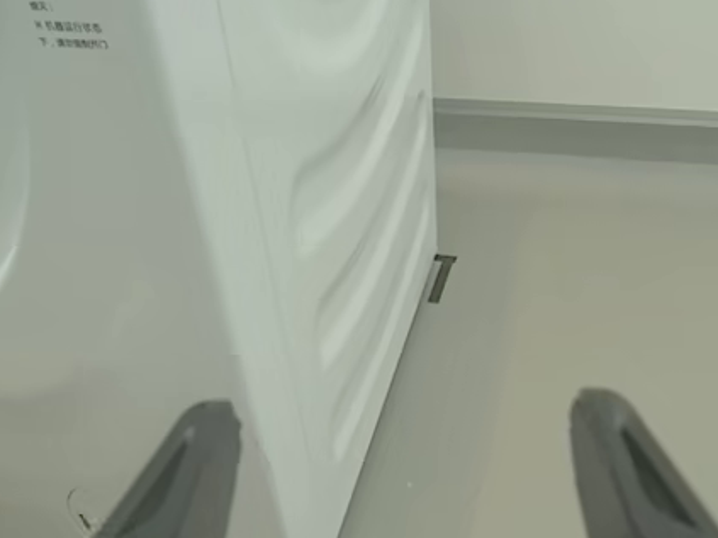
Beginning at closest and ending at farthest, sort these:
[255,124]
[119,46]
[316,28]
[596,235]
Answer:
[119,46] → [255,124] → [316,28] → [596,235]

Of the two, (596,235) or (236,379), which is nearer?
(236,379)

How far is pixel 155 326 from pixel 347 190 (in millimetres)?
180

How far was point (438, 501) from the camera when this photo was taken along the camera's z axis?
0.67 metres

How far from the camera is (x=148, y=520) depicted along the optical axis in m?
0.09

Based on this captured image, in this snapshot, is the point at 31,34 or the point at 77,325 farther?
the point at 77,325

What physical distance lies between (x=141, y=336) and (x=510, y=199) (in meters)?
0.65

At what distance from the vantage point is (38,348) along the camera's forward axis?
0.47 meters

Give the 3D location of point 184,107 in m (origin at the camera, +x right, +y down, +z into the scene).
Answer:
(-0.070, -0.064, 0.346)

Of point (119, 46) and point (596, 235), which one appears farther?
point (596, 235)

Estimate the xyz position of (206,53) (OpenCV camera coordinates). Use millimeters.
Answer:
(-63, -88, 355)

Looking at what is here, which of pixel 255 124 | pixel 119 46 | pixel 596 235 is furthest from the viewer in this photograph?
pixel 596 235

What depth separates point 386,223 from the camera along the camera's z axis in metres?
0.67

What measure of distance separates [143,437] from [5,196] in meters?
0.16

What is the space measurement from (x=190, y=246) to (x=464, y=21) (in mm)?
682

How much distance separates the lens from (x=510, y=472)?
68.8 cm

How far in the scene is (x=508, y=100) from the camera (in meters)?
1.03

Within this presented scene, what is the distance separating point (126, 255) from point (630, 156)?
0.81 meters

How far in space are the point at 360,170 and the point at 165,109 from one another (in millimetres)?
256

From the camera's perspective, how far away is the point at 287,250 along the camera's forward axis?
1.532ft

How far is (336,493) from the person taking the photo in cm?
61.6

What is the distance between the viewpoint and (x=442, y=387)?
2.529ft

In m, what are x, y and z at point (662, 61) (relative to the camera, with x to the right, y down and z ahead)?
(0.346, -0.236, 0.956)
